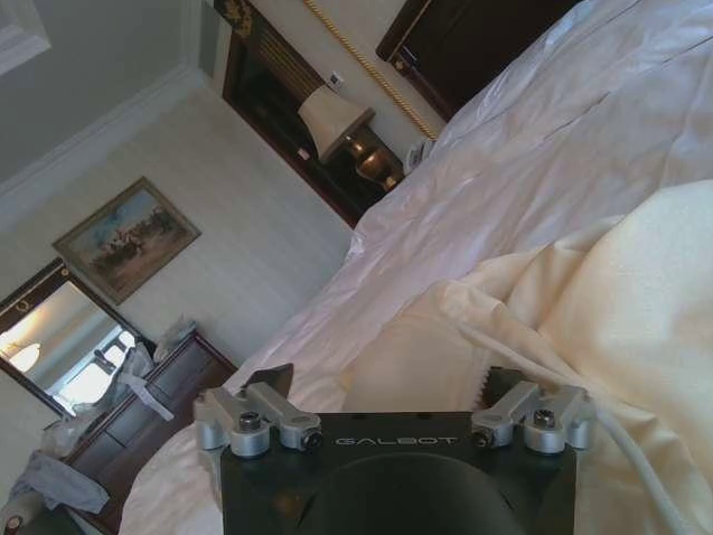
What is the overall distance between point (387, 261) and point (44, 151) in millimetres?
3207

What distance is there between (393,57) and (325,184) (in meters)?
1.70

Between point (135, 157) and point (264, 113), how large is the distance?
1.08 m

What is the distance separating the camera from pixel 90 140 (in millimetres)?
3325

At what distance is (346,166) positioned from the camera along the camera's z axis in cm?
376.7

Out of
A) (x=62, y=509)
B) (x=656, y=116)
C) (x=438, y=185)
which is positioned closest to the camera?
(x=656, y=116)

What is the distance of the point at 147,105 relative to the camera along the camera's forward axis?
3.53 m

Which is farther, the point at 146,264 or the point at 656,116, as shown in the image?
the point at 146,264

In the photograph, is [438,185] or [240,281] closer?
[438,185]

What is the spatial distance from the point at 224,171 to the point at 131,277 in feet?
3.64

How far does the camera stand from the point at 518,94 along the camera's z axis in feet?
3.18

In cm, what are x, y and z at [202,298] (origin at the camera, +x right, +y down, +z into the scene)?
(-118.4, 23.8, 338.6)

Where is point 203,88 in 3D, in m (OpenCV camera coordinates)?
(-1.294, -1.508, 3.734)

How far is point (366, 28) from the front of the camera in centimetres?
226.6

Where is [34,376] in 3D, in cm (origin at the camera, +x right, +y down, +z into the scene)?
(-210.7, 71.4, 286.0)

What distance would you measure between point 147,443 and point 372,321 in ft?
8.30

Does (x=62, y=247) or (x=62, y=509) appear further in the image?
(x=62, y=247)

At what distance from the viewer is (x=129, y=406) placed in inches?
104.02

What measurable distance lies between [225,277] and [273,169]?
1028mm

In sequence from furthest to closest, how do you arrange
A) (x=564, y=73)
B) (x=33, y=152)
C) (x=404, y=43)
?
(x=33, y=152) → (x=404, y=43) → (x=564, y=73)

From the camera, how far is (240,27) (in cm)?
286.8

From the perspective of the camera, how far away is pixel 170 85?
3639 millimetres

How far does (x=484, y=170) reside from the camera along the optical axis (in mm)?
888
